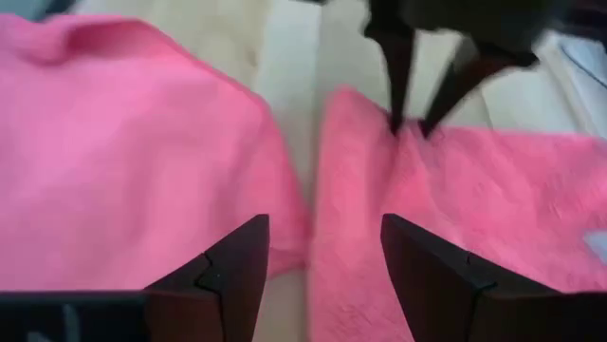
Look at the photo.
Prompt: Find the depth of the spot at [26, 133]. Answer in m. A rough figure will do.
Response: 0.16 m

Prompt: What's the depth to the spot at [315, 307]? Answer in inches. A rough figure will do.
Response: 6 in

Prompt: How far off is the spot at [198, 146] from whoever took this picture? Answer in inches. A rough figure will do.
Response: 7 in

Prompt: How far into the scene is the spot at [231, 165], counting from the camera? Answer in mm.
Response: 183 mm

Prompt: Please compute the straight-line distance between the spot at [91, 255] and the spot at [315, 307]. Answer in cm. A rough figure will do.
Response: 11 cm

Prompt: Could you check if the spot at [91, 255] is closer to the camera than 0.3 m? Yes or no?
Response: yes

